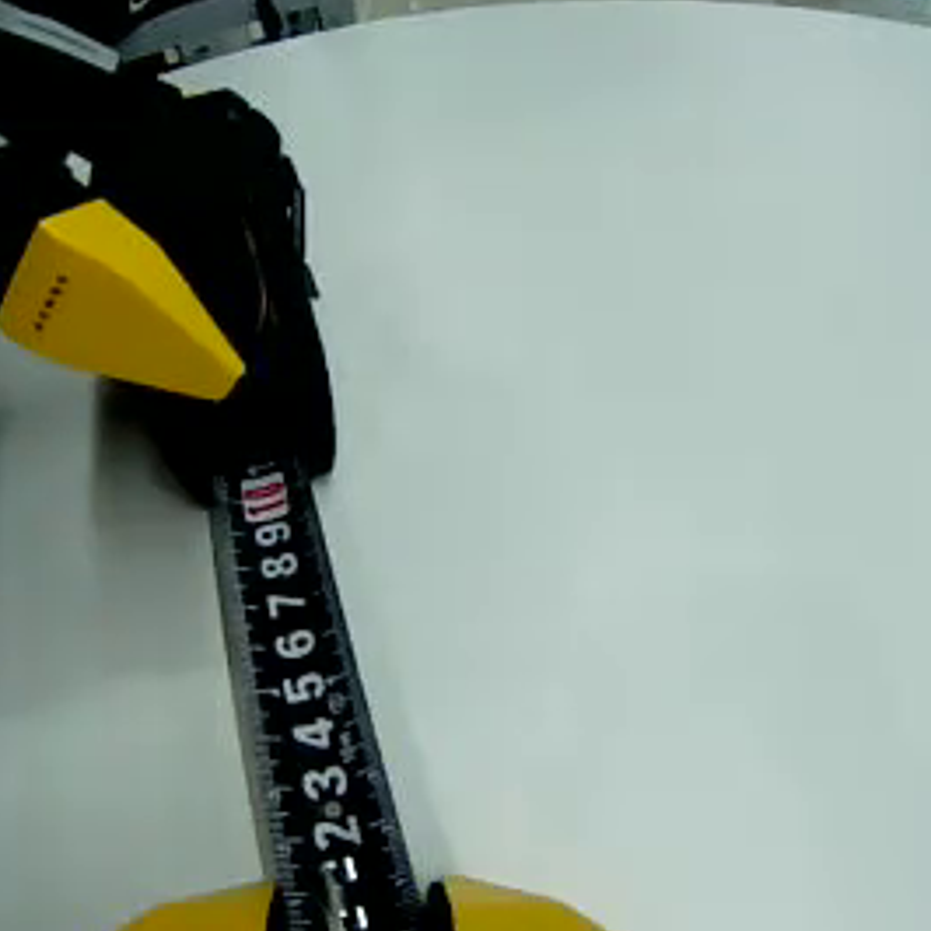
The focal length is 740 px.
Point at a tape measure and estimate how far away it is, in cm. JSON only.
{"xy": [348, 887], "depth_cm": 11.5}
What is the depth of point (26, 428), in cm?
22.0
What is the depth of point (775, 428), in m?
0.178
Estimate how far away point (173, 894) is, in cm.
13.1
